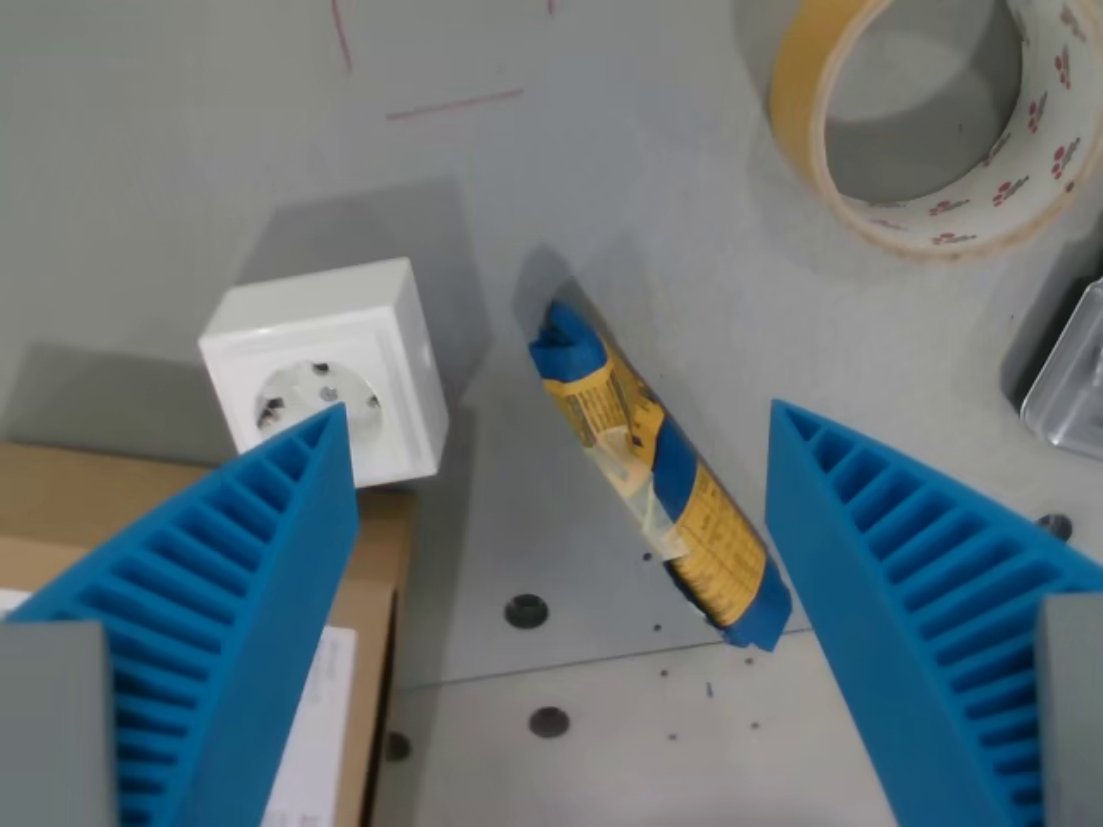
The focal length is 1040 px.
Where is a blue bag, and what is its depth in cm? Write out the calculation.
Pixel: (652, 478)
Endpoints: (547, 311), (774, 644)
Size in pixels = sqrt((774 - 547)**2 + (644 - 311)**2) = 403 px
Real size ~ 15.2 cm
Distance from the camera = focal length * real size / size in pixels = 1040 * 15.2 / 403 = 39.2 cm
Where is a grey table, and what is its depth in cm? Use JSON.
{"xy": [207, 190], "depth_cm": 34.0}
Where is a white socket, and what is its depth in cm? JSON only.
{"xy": [328, 371], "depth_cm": 33.4}
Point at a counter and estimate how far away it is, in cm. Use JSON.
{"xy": [207, 155], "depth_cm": 33.5}
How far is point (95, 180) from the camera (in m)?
0.337
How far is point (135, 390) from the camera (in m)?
0.372
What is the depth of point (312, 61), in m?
0.323
